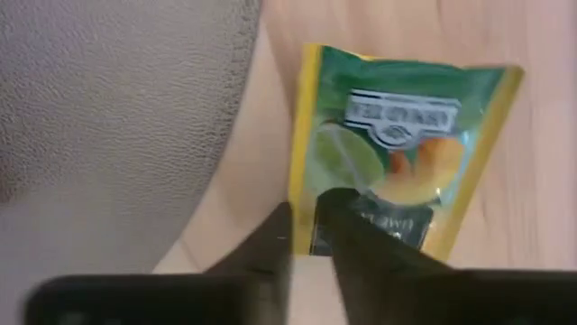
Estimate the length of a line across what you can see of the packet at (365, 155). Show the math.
Real size ≈ 6.1 cm
Edge pixels: (293, 147), (482, 168)
Apparent size = sqrt((482 - 293)^2 + (168 - 147)^2) = 190 px
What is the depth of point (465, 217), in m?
0.106
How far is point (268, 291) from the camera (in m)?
0.043
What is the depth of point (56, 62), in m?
0.082
